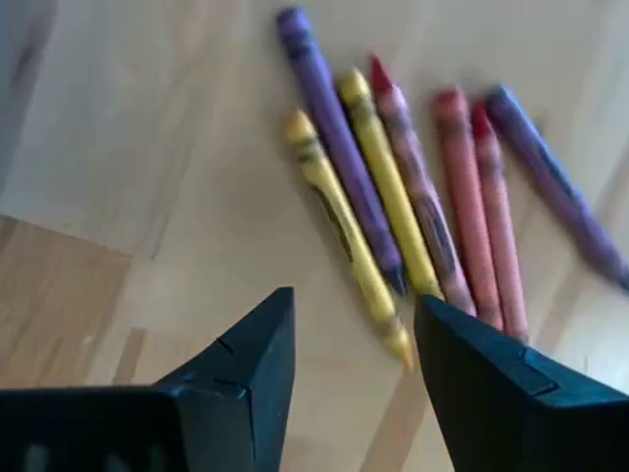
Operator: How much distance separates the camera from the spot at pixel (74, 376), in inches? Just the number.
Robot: 5.2
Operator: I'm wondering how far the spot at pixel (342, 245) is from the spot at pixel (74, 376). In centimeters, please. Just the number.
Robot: 9.2
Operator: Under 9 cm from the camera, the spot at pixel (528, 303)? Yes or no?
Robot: No
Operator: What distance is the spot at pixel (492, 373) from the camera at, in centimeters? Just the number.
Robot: 6.8
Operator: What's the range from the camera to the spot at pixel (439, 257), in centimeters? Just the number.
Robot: 13.8
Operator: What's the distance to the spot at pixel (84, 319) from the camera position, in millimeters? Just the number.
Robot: 129
